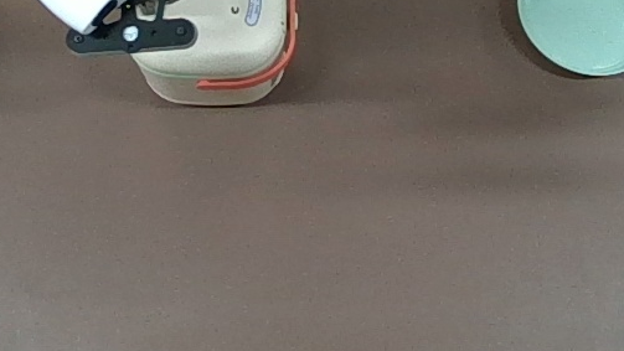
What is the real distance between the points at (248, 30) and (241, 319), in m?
0.365
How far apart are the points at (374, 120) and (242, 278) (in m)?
0.271
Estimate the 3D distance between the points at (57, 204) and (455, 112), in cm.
54.4
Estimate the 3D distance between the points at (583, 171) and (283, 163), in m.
0.397
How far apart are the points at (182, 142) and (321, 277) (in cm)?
25.3
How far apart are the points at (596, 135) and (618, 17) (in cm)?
17.6
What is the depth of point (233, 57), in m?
0.935
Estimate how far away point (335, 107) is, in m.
1.112
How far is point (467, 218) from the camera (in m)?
1.052
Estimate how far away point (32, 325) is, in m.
1.024
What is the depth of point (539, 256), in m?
1.037
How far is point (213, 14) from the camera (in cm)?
95.4
